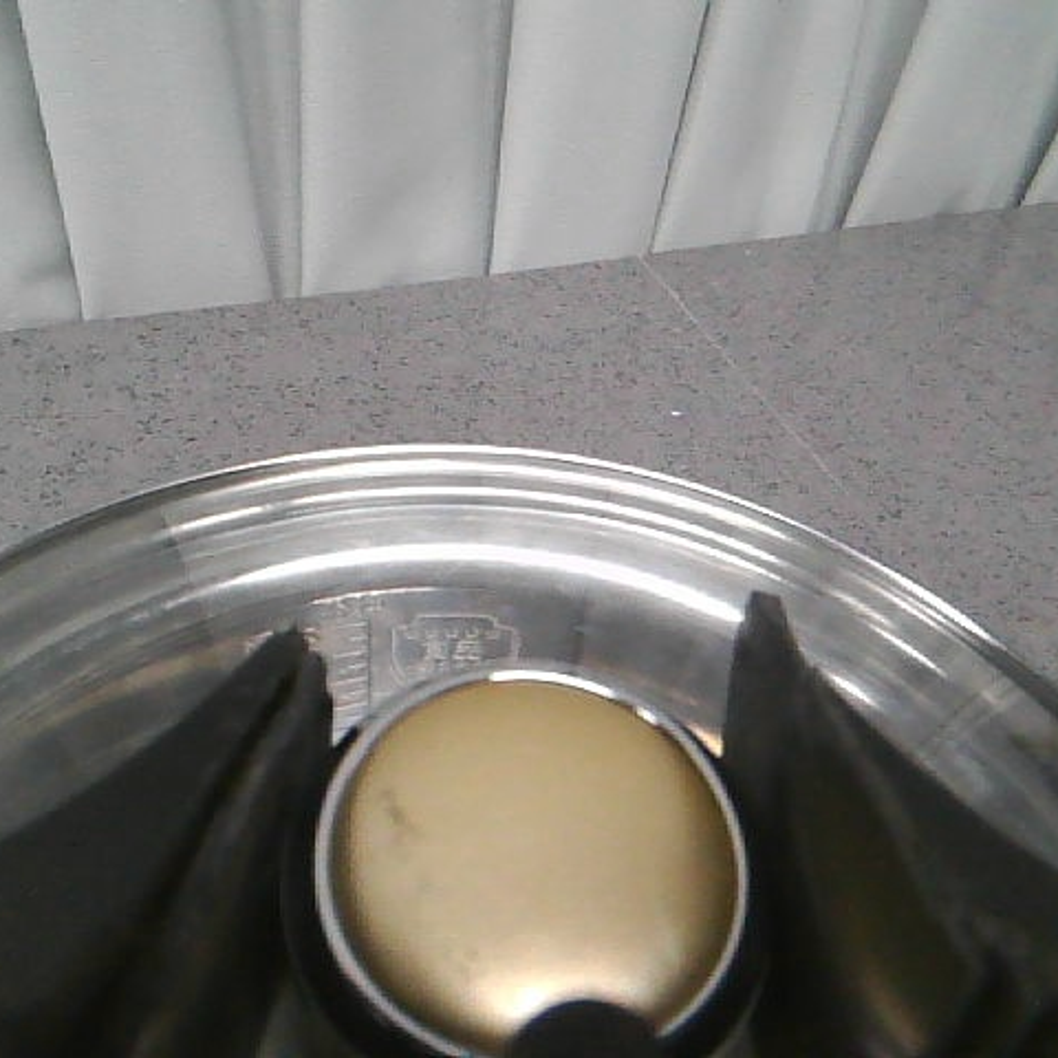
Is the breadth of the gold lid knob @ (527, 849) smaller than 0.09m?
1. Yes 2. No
1
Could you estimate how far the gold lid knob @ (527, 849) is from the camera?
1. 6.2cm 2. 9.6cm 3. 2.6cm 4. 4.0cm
2
